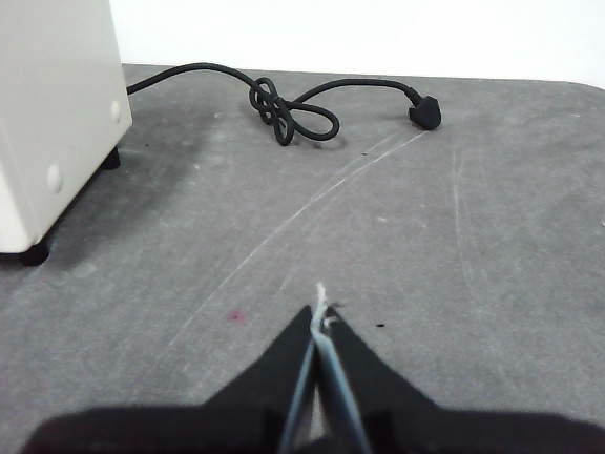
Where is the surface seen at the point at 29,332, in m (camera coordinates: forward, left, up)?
(0.274, 0.154, -0.060)

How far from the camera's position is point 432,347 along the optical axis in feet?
0.887

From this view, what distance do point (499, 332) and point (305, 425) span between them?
0.702 feet

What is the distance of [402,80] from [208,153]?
37.9cm

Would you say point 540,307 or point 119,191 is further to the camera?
point 119,191

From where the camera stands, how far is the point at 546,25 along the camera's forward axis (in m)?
0.676

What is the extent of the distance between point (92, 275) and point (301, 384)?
0.873 ft

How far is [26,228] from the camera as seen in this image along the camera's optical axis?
0.938 ft

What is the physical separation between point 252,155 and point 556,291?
30.3cm

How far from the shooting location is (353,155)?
1.607 ft

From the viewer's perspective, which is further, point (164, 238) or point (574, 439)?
point (164, 238)

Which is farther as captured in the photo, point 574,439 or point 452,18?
point 452,18

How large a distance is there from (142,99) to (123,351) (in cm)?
42.9

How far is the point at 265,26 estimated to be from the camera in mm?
718

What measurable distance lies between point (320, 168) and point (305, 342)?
0.369m

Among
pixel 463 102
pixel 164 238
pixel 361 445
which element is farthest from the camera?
pixel 463 102

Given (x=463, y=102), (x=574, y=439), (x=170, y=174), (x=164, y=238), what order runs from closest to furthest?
(x=574, y=439), (x=164, y=238), (x=170, y=174), (x=463, y=102)

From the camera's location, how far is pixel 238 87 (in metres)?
0.661

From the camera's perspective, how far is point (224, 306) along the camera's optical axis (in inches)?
11.63

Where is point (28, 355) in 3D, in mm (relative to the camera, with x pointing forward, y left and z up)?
(261, 147, -69)

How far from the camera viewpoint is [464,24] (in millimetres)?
690

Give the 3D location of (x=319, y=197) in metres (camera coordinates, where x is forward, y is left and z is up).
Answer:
(0.415, -0.015, 0.026)

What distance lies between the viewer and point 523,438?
53mm
